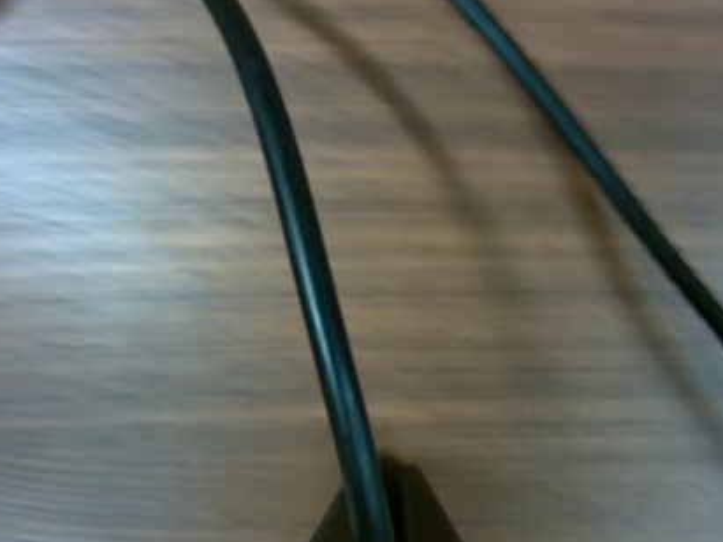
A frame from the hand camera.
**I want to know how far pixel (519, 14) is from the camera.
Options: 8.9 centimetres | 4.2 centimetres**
8.9 centimetres

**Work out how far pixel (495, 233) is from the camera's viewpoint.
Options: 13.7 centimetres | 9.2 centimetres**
9.2 centimetres

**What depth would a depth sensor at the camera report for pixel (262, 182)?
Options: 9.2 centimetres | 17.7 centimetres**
9.2 centimetres

